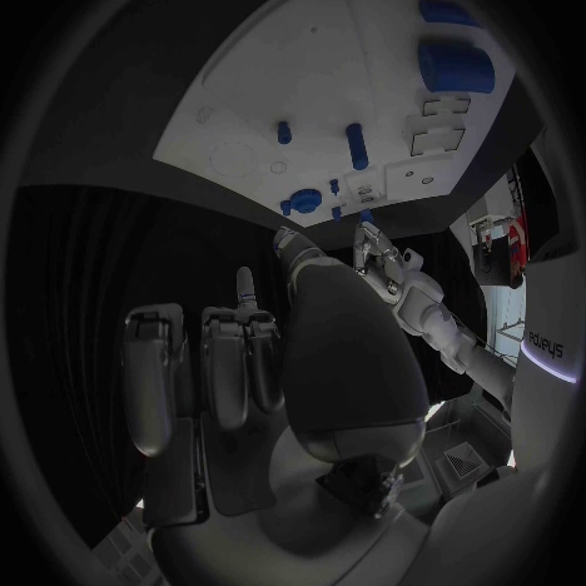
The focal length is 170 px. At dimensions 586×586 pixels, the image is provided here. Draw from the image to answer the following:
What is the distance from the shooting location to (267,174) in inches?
8.75

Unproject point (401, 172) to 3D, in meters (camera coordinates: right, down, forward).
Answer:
(0.175, -0.154, 0.211)

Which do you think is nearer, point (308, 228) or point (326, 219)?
point (326, 219)

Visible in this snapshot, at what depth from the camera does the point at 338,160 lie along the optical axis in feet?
0.674

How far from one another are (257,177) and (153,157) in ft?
0.481

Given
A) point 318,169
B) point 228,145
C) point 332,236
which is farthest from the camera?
point 332,236

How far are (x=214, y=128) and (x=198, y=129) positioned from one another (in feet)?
0.057

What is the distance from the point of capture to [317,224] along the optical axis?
0.474 m

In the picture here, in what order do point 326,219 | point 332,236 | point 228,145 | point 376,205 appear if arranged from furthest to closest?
point 332,236 > point 326,219 > point 376,205 > point 228,145

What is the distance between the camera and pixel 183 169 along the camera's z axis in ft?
0.575

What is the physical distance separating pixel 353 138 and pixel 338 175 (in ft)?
0.373

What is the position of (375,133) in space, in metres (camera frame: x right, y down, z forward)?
(0.091, -0.138, 0.138)

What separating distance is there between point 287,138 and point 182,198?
21.6cm

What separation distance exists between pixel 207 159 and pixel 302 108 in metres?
0.127

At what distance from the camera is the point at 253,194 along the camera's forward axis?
0.268 meters

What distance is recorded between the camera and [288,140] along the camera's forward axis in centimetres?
13.2

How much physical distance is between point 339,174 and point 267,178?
0.116 m

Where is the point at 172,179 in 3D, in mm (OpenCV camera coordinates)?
(-176, -134, 185)

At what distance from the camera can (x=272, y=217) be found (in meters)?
0.382

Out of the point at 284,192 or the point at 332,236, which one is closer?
the point at 284,192

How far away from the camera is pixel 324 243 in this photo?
0.713 m

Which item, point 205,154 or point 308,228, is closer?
point 205,154

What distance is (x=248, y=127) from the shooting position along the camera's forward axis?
13.8 cm
